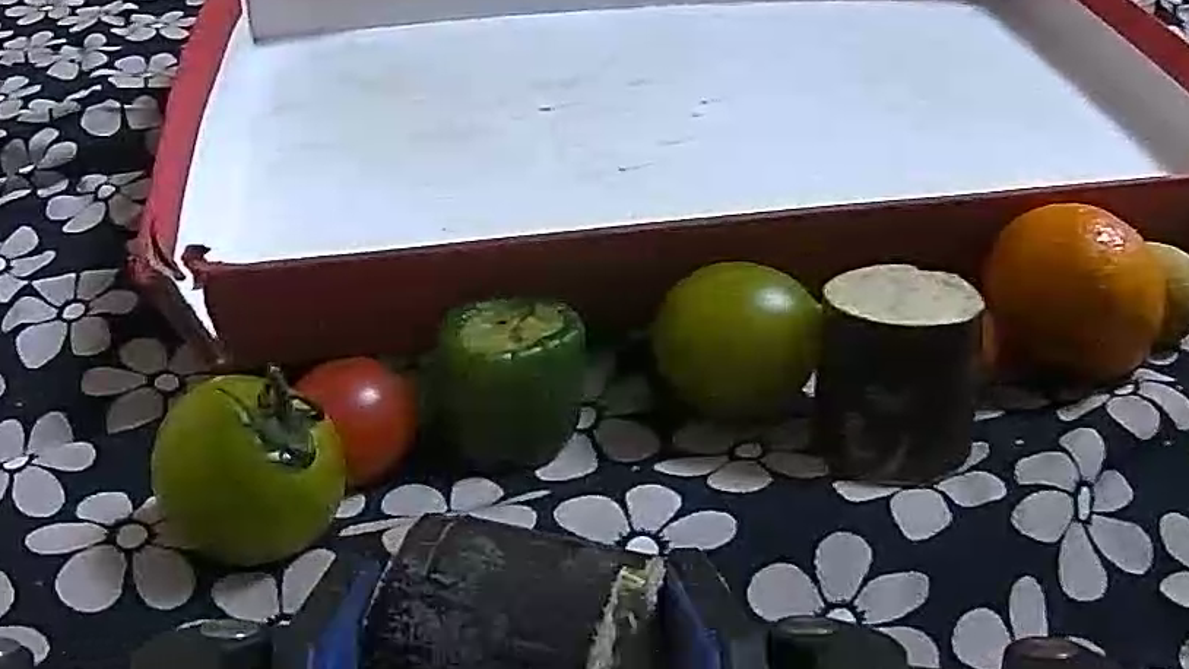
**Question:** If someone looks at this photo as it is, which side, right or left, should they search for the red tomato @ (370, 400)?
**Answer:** left

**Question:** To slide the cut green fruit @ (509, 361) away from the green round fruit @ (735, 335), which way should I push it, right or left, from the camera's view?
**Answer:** left

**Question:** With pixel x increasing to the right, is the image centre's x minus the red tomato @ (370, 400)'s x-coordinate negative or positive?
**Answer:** positive

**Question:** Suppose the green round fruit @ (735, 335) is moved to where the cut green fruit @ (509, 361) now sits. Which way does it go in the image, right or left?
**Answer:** left

